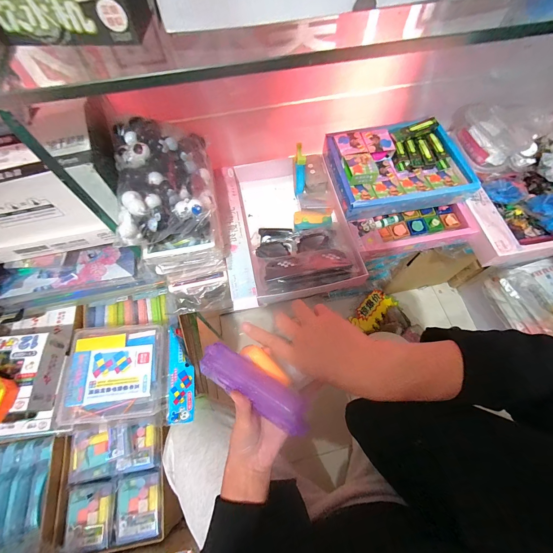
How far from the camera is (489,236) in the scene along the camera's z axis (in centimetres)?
45.8

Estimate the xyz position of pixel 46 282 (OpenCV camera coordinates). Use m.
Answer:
(-0.358, 0.009, 0.424)

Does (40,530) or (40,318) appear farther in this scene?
(40,530)

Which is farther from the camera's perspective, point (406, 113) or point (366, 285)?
point (366, 285)

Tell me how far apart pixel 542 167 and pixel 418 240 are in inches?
10.82

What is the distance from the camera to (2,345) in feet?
1.337

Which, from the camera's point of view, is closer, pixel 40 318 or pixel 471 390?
pixel 471 390

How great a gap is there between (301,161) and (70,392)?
0.538m

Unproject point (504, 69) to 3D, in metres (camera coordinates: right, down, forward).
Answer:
(0.502, -0.456, 0.599)

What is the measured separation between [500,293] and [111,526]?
1.087m

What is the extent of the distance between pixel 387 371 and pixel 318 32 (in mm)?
440

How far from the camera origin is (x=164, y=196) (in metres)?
0.348

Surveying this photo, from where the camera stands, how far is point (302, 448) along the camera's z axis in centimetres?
76.7

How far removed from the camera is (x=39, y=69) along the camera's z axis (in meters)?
0.349

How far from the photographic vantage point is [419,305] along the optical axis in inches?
36.39

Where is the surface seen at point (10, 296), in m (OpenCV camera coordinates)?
(-0.406, 0.030, 0.415)

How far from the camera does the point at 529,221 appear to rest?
1.636 feet

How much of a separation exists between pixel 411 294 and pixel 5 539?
1.179 metres

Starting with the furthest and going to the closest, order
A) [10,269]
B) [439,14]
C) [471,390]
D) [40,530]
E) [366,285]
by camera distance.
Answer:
[366,285] > [40,530] > [10,269] > [439,14] > [471,390]

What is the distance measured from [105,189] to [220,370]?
0.254 metres

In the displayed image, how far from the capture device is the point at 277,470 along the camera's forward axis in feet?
1.713

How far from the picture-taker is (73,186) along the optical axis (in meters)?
0.267

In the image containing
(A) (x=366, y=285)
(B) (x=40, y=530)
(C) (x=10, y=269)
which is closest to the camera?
(C) (x=10, y=269)
